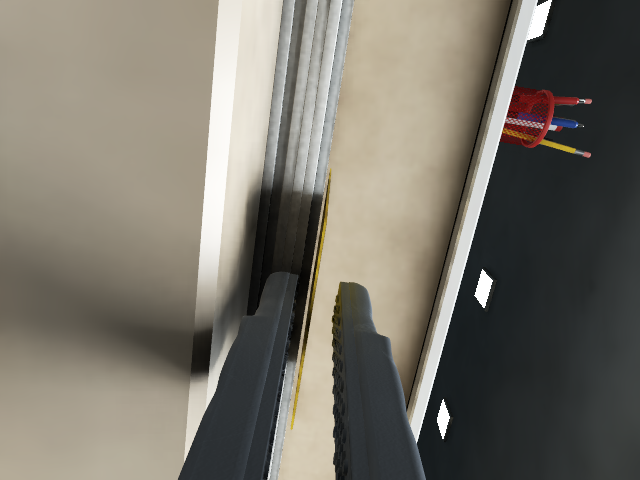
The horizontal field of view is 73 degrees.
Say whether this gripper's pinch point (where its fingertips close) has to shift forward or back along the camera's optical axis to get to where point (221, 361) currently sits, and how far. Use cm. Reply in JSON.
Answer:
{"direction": "back", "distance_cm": 2.6}

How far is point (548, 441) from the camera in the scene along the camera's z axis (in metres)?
2.488

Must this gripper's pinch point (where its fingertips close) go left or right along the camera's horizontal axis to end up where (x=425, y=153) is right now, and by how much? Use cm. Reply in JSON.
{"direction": "right", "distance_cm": 13.2}

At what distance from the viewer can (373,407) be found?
0.097 m

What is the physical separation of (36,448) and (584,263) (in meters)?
2.770

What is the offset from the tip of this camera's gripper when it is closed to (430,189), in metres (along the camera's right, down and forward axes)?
(0.142, -0.086, 0.385)

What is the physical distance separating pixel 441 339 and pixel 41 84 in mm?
570

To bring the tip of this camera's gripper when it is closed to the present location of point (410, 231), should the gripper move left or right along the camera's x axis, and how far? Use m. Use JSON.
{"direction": "right", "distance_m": 0.120}

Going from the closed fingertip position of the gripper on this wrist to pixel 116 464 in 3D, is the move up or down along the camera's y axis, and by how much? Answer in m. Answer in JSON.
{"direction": "down", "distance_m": 0.045}

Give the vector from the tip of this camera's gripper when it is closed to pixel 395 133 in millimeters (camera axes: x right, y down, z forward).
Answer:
(94, -153, 366)

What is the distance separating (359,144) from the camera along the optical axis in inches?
21.20

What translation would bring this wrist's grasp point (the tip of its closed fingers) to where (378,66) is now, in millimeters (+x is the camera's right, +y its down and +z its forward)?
(70, -226, 344)

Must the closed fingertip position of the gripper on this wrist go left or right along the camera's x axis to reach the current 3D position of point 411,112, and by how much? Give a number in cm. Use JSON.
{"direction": "right", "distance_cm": 11.2}

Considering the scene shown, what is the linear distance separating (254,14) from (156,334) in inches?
3.38

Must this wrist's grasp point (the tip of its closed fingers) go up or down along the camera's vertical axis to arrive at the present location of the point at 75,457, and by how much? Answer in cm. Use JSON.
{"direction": "down", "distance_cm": 4.2}

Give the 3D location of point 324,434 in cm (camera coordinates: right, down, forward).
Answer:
(0.7, 30.0, 67.0)

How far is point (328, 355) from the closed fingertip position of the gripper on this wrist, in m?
0.484

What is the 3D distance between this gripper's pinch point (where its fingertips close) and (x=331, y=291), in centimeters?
43.5

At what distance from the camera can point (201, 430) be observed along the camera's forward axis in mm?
83

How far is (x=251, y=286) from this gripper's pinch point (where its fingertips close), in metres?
0.030
